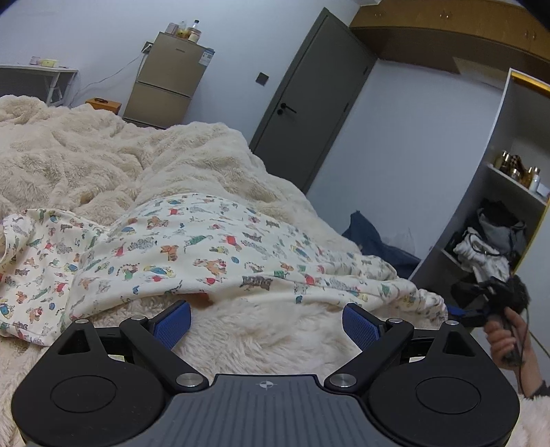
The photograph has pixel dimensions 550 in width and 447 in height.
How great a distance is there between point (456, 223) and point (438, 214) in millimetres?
529

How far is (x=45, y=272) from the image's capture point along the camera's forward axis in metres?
0.221

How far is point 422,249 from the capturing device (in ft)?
5.409

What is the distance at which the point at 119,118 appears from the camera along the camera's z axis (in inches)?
36.62

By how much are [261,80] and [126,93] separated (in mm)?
1091

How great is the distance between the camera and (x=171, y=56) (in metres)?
1.147

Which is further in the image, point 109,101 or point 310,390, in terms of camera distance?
point 109,101

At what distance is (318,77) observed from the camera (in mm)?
1980

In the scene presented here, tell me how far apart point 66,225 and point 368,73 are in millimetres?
2870

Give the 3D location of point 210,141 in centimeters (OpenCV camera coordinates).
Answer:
(-14.9, -27.5, 63.3)

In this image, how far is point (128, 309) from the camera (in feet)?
0.502

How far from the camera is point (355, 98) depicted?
2.240 meters

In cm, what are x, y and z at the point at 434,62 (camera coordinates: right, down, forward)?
(147.2, -161.2, 146.8)

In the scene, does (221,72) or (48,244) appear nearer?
(48,244)

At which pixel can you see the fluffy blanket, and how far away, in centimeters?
(86, 162), 44.1 centimeters

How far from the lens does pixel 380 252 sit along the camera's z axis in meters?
1.424

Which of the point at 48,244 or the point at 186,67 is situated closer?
the point at 48,244

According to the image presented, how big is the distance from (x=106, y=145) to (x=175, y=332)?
2.525ft
